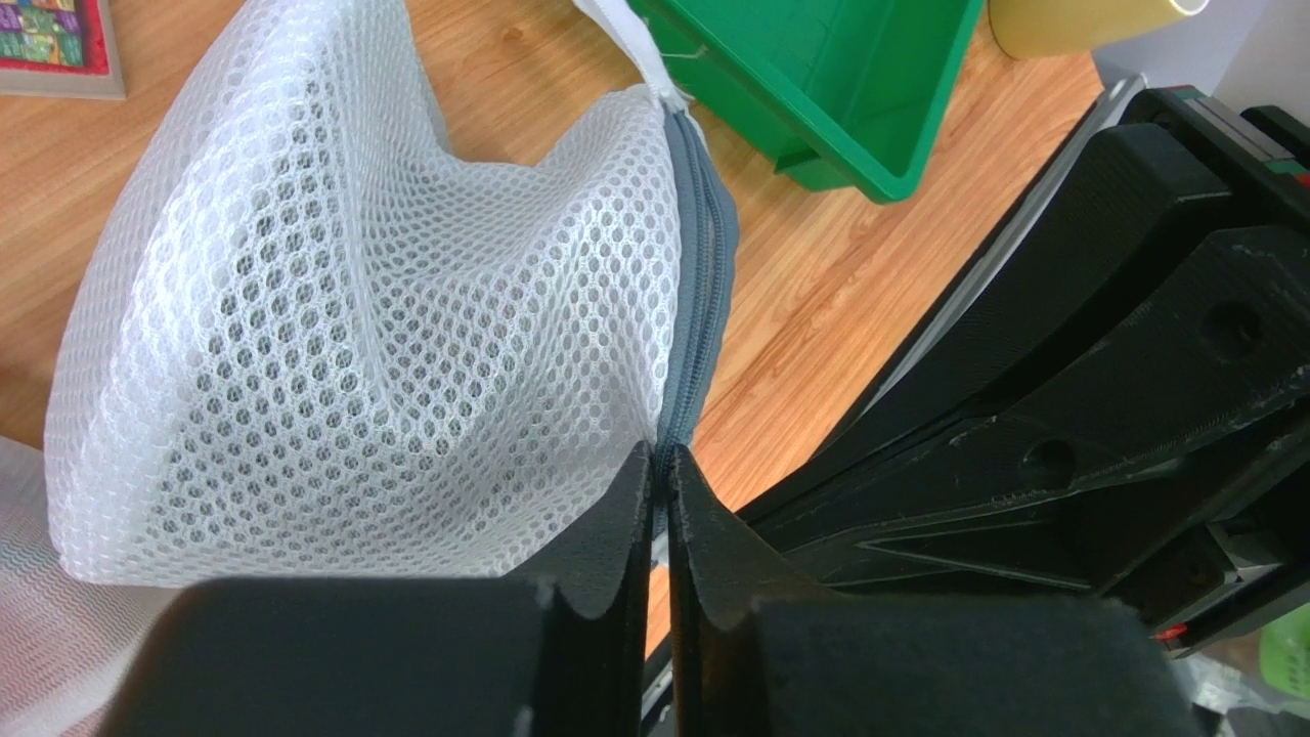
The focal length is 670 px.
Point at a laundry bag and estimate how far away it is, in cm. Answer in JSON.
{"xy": [393, 329], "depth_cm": 14.4}
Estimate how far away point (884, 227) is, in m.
0.40
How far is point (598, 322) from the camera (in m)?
0.15
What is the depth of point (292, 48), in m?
0.13
